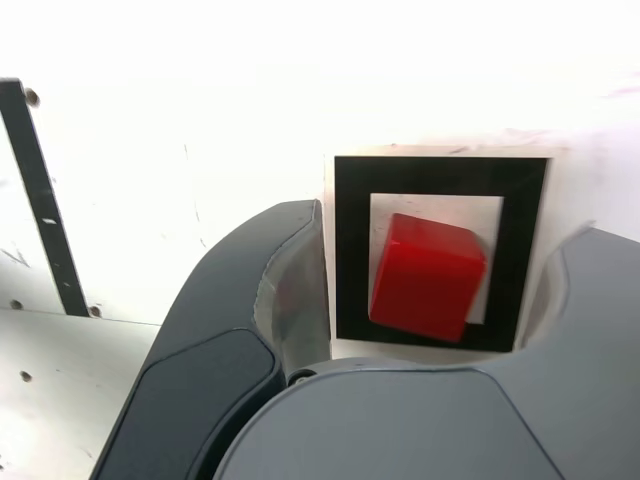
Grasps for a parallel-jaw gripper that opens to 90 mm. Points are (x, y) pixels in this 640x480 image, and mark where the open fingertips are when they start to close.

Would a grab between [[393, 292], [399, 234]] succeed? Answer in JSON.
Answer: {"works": false, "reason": "too_narrow"}

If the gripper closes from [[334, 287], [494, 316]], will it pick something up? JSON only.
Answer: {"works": true}

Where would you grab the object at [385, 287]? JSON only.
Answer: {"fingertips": [[359, 253], [488, 283]]}

